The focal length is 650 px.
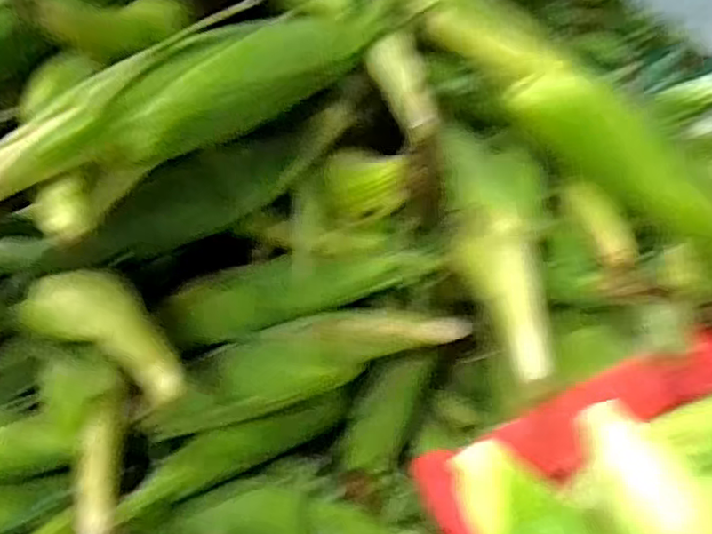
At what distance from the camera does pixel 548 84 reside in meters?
0.577

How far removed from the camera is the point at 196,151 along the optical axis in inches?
18.52

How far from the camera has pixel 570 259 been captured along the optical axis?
0.574 m

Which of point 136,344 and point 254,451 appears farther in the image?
point 254,451

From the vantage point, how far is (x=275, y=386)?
1.815 feet

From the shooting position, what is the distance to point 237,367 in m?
0.545

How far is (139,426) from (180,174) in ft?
0.746

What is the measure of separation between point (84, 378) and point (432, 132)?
0.357m

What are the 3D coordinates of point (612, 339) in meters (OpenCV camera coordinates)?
(0.229, 0.066, 0.601)

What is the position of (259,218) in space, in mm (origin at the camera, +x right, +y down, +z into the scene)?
(-81, -41, 536)

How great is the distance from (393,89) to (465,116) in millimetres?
162

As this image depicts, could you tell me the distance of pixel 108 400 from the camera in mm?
530

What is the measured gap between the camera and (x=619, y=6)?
132.4cm

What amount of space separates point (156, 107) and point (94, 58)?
0.097m

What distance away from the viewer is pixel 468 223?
507mm

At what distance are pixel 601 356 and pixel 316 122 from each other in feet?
1.088

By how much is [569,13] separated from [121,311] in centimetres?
116.2

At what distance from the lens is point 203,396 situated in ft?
1.843

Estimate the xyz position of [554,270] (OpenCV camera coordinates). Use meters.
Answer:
(0.171, 0.003, 0.578)

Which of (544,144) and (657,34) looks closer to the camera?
(544,144)

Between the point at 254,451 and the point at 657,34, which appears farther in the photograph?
the point at 657,34

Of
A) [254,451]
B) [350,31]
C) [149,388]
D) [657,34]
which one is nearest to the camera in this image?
[149,388]

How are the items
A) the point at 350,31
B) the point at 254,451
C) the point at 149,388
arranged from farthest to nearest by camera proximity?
the point at 254,451
the point at 350,31
the point at 149,388
